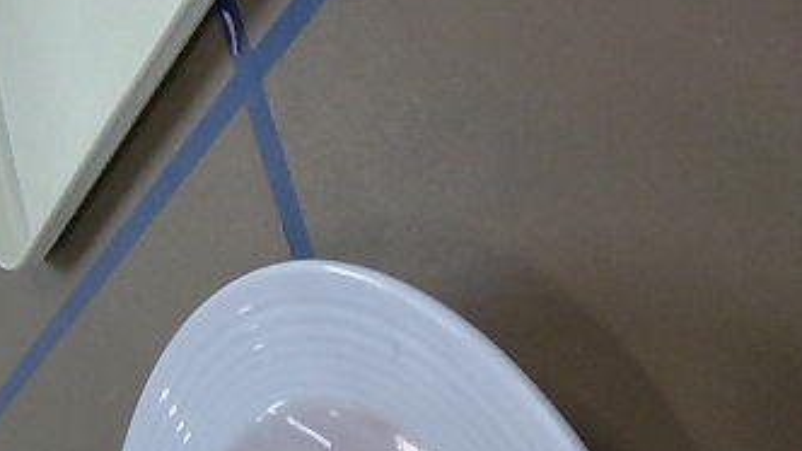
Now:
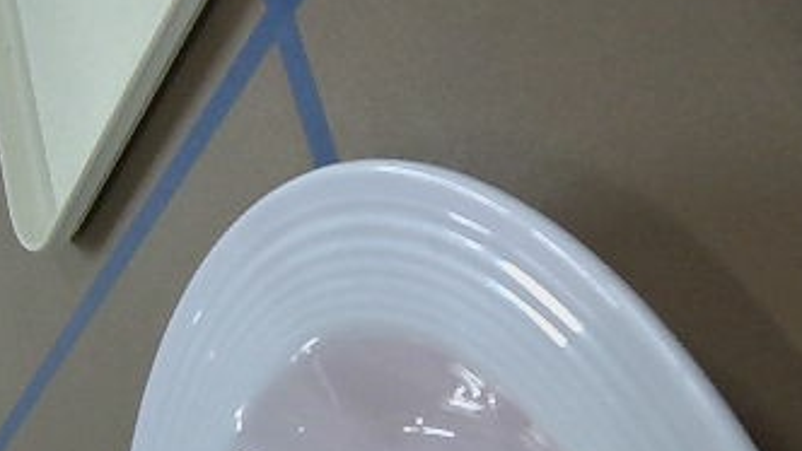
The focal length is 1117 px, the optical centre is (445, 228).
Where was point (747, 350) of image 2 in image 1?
[653, 436]
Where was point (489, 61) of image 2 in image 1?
[439, 156]
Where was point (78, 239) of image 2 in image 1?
[51, 258]
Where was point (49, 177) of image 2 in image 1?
[21, 197]
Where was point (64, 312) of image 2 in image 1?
[36, 324]
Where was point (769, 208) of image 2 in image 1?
[672, 320]
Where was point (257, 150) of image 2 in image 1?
[226, 201]
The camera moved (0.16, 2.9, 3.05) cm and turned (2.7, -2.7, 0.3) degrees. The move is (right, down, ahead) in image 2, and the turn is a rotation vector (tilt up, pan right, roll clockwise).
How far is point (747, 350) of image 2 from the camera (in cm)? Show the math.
Match in image 1: (653, 436)
Lens distortion: small
With the camera's turn undone = (653, 436) rotated by (-2.7, 2.7, -0.3) degrees = (712, 492)
Disparity in y = 492 - 350 = 142 px
Pixels from centre = 492 - 228 = 264 px
Depth = (focal length * move down - pixels from centre * move ahead) / disparity = (1117 * 2.9 - 264 * 3.05) / 142 = (3239.3 - 805.2) / 142 = 2434.1 / 142 = 17.1 cm
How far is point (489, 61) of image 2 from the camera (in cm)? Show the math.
Match in image 1: (439, 156)
Lens distortion: small
With the camera's turn undone = (439, 156) rotated by (-2.7, 2.7, -0.3) degrees = (491, 209)
Disparity in y = 209 - 61 = 148 px
Pixels from centre = 209 - 228 = -19 px
Depth = (focal length * move down - pixels from centre * move ahead) / disparity = (1117 * 2.9 - (-19) * 3.05) / 148 = (3239.3 - (-57.95)) / 148 = 3297.25 / 148 = 22.3 cm
